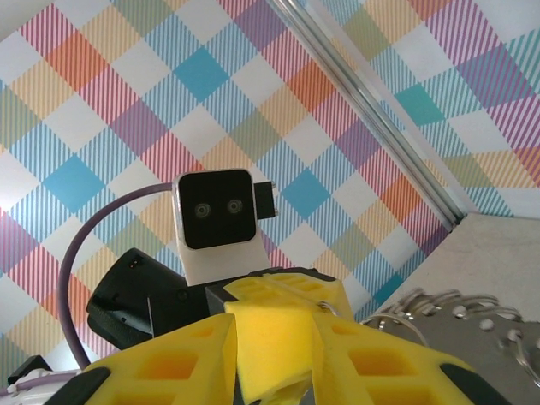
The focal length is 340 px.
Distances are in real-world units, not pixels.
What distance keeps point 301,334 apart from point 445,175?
784mm

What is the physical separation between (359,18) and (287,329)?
26.09 inches

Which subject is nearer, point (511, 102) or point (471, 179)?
point (511, 102)

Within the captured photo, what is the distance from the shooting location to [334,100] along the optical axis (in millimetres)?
782

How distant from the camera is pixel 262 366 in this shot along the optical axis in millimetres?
109

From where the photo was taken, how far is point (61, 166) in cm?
67.2

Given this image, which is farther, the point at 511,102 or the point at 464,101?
the point at 464,101

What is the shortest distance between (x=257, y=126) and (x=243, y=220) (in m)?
0.588

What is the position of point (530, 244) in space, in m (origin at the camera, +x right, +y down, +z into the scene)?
(0.467, 0.075, 0.603)

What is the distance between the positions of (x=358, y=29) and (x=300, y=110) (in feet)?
0.651

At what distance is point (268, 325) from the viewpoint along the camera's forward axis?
11.1 cm

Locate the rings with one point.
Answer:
(456, 310)

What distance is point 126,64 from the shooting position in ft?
2.262

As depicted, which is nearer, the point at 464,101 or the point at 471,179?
the point at 464,101

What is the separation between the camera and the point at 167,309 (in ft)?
0.530

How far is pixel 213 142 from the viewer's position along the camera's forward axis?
0.731 metres

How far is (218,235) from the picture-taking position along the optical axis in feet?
0.600

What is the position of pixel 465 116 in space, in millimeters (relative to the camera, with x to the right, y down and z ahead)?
(349, -153, 598)
